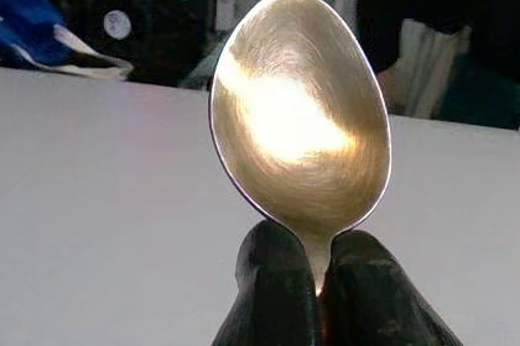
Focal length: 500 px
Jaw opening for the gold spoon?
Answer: 52 mm
